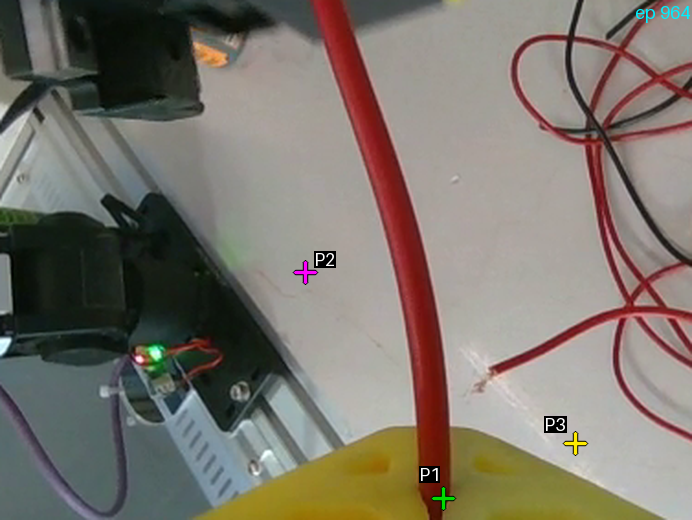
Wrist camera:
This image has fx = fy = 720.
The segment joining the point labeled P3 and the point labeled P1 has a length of 32.1 cm.
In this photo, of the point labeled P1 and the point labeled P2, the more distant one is the point labeled P2.
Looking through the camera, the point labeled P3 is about 36.8 cm away.
